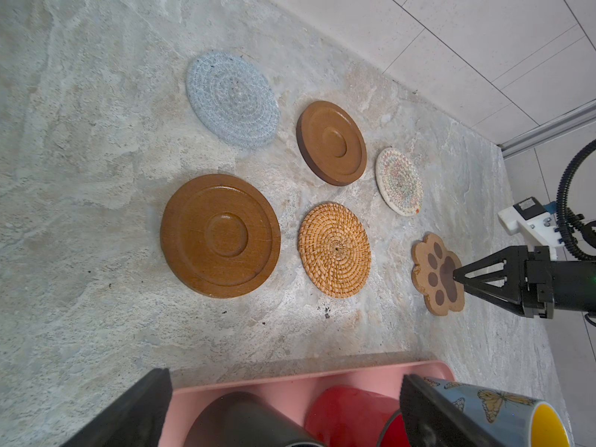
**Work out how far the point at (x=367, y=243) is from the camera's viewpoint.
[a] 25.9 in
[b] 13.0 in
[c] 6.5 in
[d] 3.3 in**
[b]

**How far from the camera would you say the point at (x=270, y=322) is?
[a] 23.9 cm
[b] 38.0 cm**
[a]

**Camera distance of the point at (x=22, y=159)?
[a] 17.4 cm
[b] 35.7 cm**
[a]

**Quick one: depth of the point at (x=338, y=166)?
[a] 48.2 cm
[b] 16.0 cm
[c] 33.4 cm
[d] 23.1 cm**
[c]

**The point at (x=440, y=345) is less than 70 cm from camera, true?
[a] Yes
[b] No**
[a]

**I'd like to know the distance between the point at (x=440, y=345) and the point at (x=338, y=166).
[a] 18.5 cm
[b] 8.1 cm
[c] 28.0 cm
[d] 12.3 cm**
[c]

